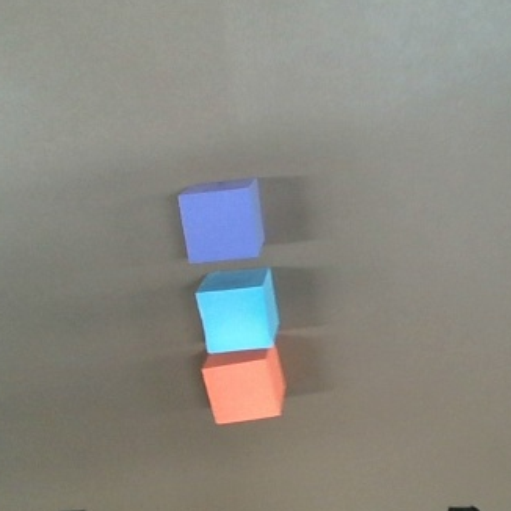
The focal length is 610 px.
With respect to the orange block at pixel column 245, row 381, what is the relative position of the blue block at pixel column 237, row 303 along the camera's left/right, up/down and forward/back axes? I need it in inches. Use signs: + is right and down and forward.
[-0.2, -2.9, -0.6]

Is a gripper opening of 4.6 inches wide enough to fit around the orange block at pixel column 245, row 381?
Yes

